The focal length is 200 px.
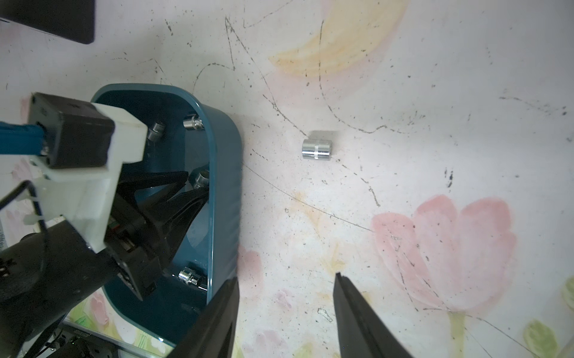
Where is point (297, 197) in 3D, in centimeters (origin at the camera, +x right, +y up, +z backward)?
(1.5, -2.1, -21.3)

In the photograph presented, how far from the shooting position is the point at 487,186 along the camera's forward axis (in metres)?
0.158

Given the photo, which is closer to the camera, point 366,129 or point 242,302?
point 366,129

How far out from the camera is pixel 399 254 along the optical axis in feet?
0.615

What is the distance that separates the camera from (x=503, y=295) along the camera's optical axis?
0.165 meters

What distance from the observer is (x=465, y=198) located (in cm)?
16.4

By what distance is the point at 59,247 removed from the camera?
0.465ft

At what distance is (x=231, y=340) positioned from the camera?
0.084 metres

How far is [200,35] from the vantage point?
224 mm

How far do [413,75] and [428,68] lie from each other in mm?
11

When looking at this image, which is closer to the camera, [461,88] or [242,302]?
[461,88]

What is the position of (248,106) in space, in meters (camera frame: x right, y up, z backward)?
(-0.038, 0.069, -0.217)

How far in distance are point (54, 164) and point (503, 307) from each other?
0.327 m

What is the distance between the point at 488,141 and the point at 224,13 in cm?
26.3

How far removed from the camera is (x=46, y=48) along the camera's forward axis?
319 millimetres

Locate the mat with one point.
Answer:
(435,93)

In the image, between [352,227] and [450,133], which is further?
[352,227]

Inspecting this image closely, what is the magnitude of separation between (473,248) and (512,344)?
82 mm
